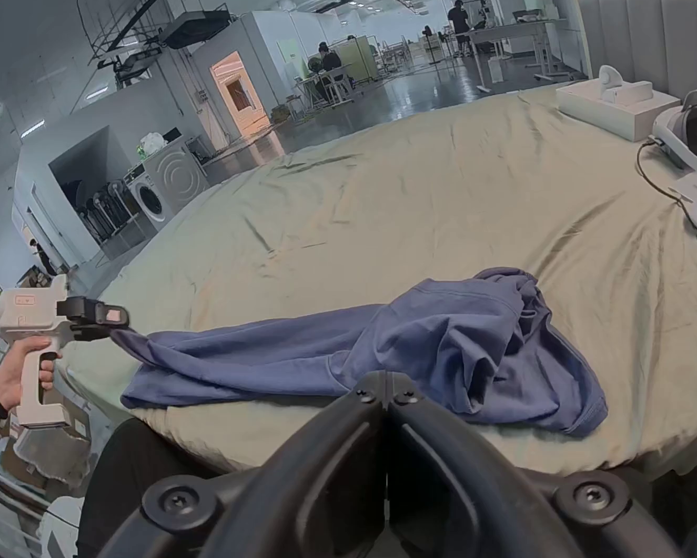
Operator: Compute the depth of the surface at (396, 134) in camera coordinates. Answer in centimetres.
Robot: 86.8 centimetres.
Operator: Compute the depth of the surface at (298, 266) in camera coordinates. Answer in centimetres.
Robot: 51.3 centimetres.
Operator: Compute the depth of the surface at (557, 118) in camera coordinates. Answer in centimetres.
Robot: 55.6 centimetres.
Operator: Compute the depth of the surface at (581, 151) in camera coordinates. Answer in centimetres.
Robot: 42.4 centimetres.
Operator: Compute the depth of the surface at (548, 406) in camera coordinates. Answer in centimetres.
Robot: 18.5 centimetres.
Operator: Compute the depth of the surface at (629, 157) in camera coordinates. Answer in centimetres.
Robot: 35.1 centimetres.
